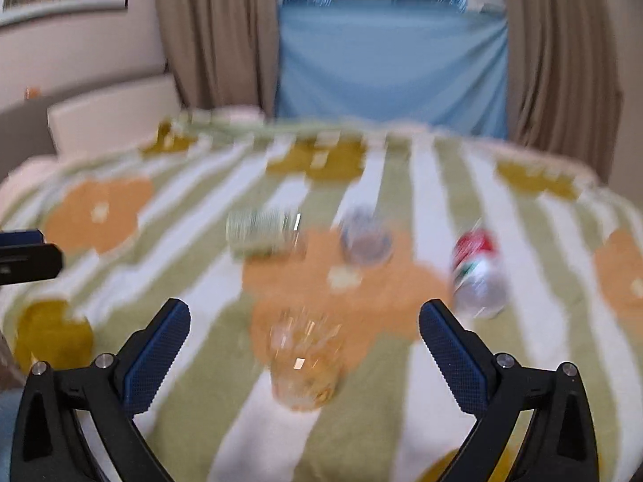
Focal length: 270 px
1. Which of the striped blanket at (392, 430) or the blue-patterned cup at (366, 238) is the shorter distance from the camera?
the striped blanket
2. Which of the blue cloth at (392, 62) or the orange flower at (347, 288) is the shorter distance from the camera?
the orange flower
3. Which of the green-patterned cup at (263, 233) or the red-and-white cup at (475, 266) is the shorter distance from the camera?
the red-and-white cup
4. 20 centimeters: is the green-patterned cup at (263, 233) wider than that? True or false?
false
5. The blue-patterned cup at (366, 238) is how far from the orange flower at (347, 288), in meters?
0.07 meters
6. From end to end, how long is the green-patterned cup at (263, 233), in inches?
4 inches
